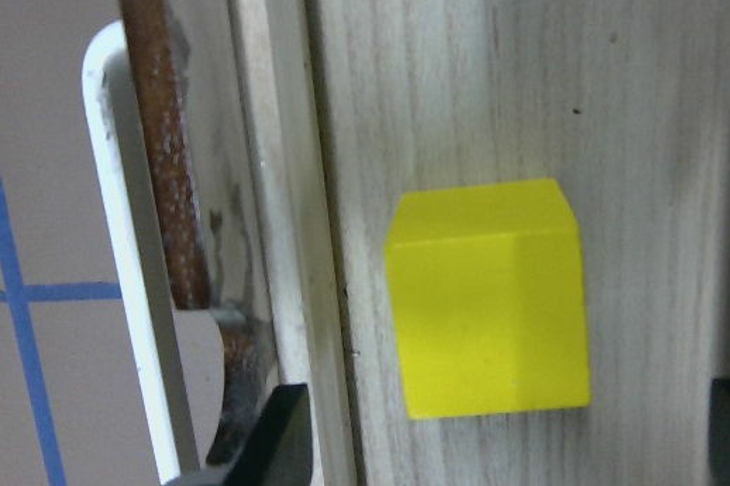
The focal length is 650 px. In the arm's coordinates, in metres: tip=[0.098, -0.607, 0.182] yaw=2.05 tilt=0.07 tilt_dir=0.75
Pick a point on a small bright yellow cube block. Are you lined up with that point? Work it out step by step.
Small bright yellow cube block: at (484, 261)
Where the gripper would land: (502, 379)
Gap right in the picture ≈ -0.005 m
Gap up in the picture ≈ 0.032 m
Picture right, in the arm's axes = (cos(yaw), sin(yaw)) = (cos(2.05), sin(2.05)) = (-0.461, 0.887)
Picture up, in the arm's axes = (-sin(yaw), cos(yaw)) = (-0.887, -0.461)
Move = gap right × picture right + gap up × picture up = -0.005 × (-0.461, 0.887) + 0.032 × (-0.887, -0.461) = (-0.026, -0.019) m
New position = tip + move = (0.098, -0.607) + (-0.026, -0.019) = (0.072, -0.626) m
Length of the move = √((-0.026)² + (-0.019)²) = 0.032 m
Lined up (within 0.02 m)? 0.032 ≥ 0.02, so no
